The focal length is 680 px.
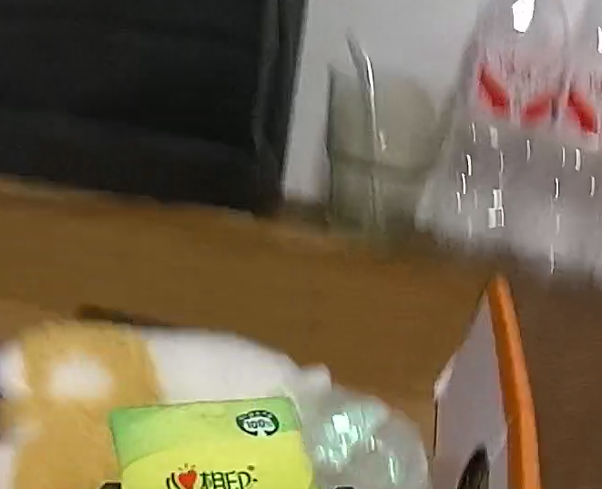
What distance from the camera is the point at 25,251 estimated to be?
1.063 feet

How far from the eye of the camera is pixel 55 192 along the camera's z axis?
31.1 cm

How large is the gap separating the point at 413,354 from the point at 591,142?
0.214 meters

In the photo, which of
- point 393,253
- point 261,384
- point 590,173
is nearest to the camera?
point 261,384

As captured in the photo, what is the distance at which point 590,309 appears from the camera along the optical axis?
1.444ft

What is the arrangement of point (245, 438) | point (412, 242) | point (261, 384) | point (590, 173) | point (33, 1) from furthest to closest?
point (412, 242) > point (590, 173) > point (33, 1) > point (261, 384) > point (245, 438)

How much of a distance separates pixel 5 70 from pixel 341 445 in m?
0.350

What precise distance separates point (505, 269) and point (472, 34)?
0.552ft

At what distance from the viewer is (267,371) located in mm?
242

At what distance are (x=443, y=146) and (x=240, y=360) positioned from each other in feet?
0.863

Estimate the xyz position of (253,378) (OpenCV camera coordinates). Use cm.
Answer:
(-1.7, 4.8, 23.8)

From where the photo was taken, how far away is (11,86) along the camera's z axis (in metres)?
0.421

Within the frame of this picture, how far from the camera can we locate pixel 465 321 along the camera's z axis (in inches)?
11.66

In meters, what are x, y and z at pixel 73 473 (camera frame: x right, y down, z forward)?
(-0.069, 0.069, 0.189)

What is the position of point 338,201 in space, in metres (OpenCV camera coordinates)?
(0.026, -0.030, 0.473)

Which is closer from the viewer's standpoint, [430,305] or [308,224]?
[430,305]

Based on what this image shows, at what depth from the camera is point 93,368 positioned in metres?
0.217

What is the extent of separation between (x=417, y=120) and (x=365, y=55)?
0.207ft

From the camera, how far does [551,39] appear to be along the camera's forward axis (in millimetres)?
405

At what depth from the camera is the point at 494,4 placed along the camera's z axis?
1.388 ft

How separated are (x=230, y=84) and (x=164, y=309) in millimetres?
144

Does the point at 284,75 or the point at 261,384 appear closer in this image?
the point at 261,384

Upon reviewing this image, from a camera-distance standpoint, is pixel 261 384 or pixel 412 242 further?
pixel 412 242
